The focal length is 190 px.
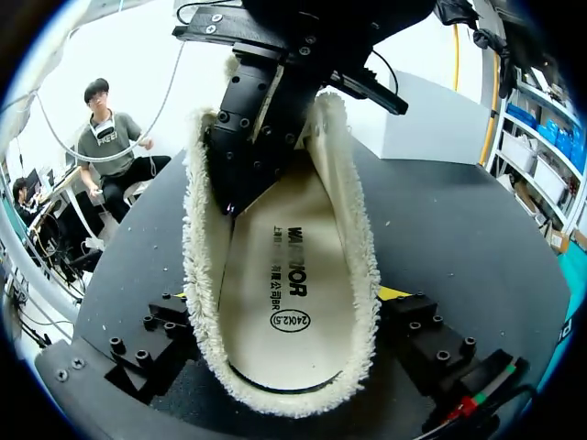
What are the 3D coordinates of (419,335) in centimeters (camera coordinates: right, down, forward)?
(4.8, 4.5, 5.3)

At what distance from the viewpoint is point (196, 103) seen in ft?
3.693

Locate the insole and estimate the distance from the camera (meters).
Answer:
(285, 285), 0.091 meters

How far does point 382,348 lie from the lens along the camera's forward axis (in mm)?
77

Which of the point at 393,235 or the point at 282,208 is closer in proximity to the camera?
the point at 282,208

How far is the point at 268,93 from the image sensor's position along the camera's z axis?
3.12 inches

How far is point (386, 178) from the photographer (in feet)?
0.729

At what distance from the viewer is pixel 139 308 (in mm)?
98

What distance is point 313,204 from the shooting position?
0.119 meters

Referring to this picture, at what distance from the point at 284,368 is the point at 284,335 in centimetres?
1.5

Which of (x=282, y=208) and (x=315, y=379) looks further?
(x=282, y=208)

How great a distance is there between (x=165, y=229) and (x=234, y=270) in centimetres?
12.2

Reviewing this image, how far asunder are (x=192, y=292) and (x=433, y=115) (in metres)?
0.355

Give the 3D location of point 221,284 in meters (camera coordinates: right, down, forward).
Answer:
(-0.036, 0.033, 0.086)

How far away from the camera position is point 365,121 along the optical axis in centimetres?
28.9

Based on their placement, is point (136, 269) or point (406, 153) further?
point (406, 153)

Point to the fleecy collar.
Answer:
(358,276)

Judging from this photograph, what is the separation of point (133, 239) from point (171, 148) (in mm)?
1606

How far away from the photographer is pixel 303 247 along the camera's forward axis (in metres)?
0.106
